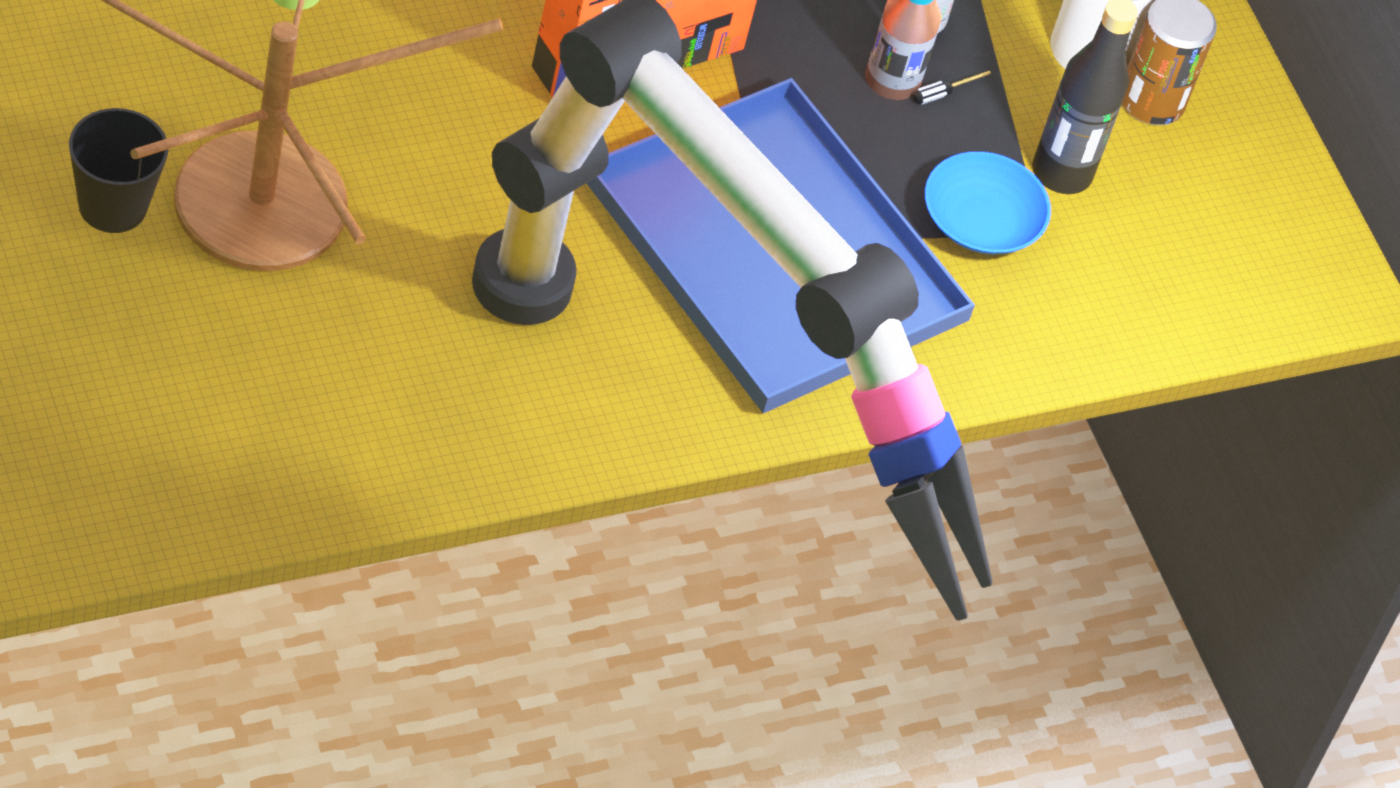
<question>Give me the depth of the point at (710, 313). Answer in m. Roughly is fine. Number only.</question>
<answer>4.1</answer>
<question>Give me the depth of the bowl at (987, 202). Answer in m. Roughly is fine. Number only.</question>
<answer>4.2</answer>
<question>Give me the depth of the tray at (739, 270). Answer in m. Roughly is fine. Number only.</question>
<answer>4.1</answer>
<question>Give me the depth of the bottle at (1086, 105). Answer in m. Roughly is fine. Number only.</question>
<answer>4.1</answer>
